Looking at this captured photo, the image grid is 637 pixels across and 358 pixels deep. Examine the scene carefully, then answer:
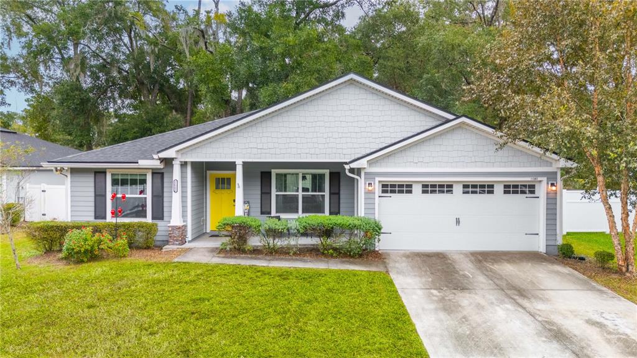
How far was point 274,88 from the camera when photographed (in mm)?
16016

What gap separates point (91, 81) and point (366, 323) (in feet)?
77.4

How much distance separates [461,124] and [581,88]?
252 cm

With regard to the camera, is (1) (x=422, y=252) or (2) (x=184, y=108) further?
(2) (x=184, y=108)

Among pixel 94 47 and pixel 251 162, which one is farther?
pixel 94 47

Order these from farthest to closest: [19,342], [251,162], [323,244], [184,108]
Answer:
[184,108] → [251,162] → [323,244] → [19,342]

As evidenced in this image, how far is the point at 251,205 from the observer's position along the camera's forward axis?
1055 centimetres

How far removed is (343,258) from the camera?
26.3 ft

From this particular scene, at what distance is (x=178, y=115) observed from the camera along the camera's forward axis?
73.5 ft

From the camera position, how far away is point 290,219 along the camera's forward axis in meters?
10.4

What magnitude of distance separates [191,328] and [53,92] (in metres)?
23.1

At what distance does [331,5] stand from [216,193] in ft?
54.2

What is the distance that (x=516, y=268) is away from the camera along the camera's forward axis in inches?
286

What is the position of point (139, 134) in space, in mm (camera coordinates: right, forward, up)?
(-11740, 20516, 2889)

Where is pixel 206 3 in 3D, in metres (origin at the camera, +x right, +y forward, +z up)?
(-8.08, 22.70, 12.70)

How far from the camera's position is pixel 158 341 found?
411 centimetres

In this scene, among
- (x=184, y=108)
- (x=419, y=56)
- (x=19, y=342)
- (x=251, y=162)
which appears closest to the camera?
(x=19, y=342)

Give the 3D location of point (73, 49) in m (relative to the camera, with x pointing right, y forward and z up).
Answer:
(-15.43, 19.77, 8.15)

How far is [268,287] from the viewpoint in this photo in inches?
233

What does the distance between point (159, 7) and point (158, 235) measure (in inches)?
702

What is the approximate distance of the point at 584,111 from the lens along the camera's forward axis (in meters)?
6.70

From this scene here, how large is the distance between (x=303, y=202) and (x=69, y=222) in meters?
6.59

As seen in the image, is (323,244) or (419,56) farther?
(419,56)
